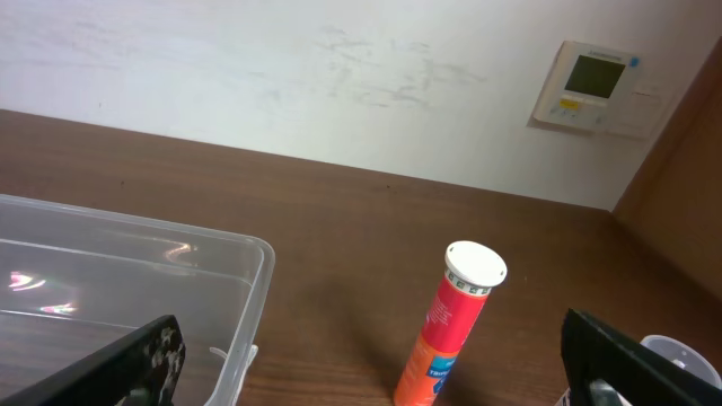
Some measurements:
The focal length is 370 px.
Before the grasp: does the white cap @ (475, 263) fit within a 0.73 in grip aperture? No.
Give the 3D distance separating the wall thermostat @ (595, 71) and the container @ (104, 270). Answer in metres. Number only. 0.698
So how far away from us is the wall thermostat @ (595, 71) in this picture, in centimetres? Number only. 58.3
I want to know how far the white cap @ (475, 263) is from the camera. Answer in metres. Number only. 0.196
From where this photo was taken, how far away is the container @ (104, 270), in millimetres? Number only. 253
